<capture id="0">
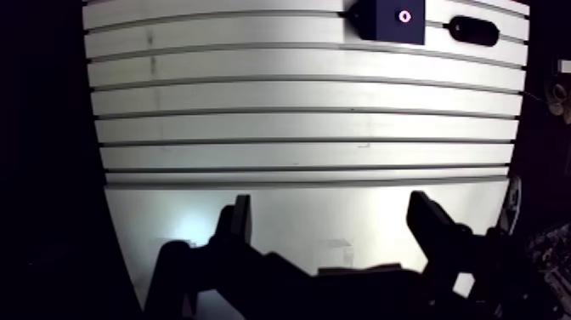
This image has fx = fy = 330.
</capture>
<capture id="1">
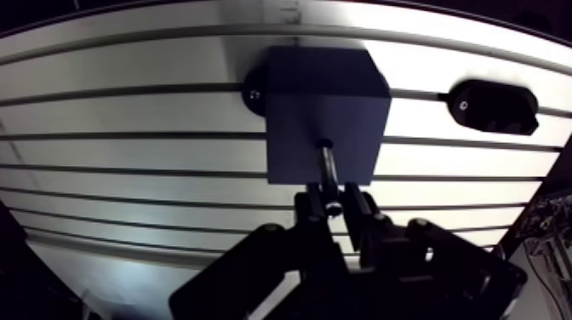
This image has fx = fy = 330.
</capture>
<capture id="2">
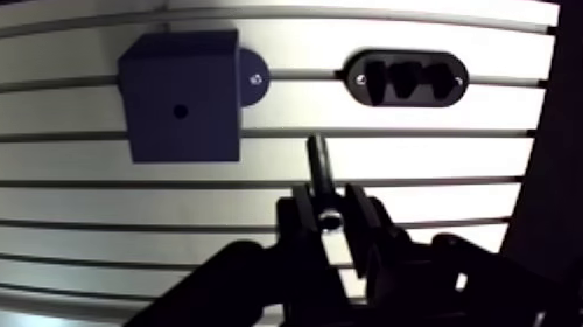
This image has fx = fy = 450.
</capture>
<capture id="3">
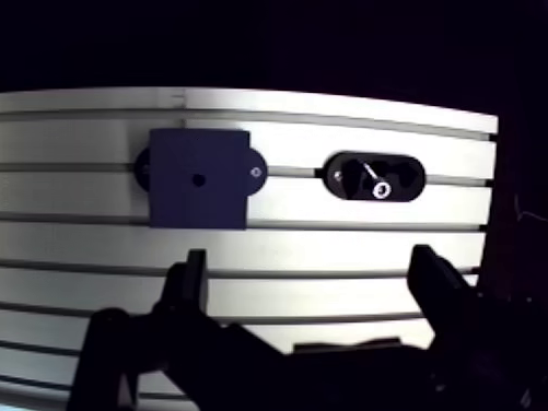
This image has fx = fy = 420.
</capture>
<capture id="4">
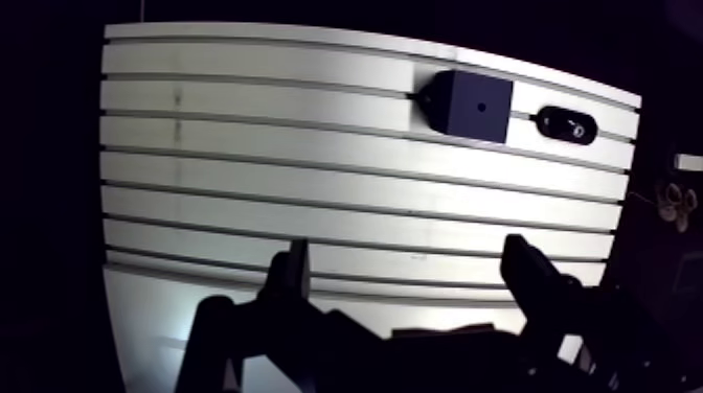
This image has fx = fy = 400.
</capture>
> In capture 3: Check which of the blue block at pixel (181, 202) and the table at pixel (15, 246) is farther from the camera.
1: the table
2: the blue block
1
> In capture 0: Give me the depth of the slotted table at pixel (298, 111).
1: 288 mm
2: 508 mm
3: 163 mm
2
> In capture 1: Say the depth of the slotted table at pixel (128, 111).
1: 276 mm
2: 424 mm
1
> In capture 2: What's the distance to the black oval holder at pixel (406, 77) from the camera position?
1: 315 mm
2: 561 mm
1
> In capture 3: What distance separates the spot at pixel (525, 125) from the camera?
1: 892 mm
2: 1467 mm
2
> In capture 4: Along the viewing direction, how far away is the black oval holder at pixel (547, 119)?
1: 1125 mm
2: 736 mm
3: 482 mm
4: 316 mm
3
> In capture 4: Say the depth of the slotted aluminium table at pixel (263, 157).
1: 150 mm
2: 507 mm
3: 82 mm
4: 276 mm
2
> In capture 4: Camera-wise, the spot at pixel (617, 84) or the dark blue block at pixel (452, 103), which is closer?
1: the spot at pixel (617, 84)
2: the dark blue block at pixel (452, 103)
2
